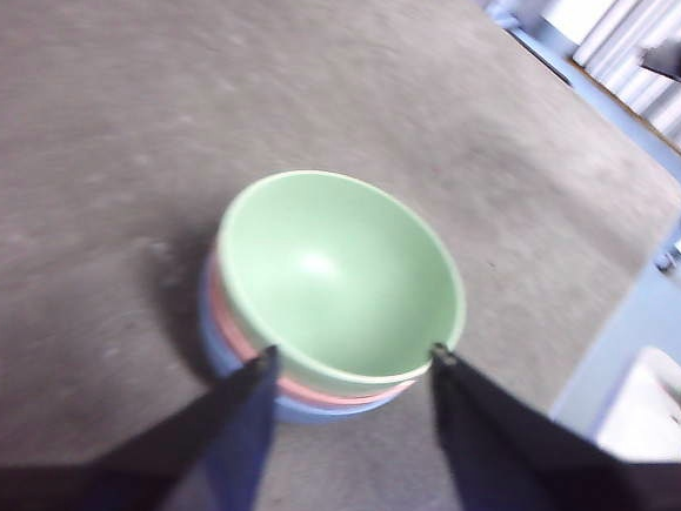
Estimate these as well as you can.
what's the real distance the surface at (362, 343) to the surface at (391, 251)
7 cm
Let me know the depth of the surface at (362, 343).
38 cm
What's the distance to the surface at (578, 337) from the camera position?
52 cm
What's the distance from my viewpoint to the surface at (468, 262)?
53 cm
For my depth test, please say which of the surface at (188, 430) and the surface at (391, 251) is the farther object.
the surface at (391, 251)
Camera distance of the surface at (273, 22)?
68 cm
What's the camera depth reading for the surface at (86, 397)?
32 cm
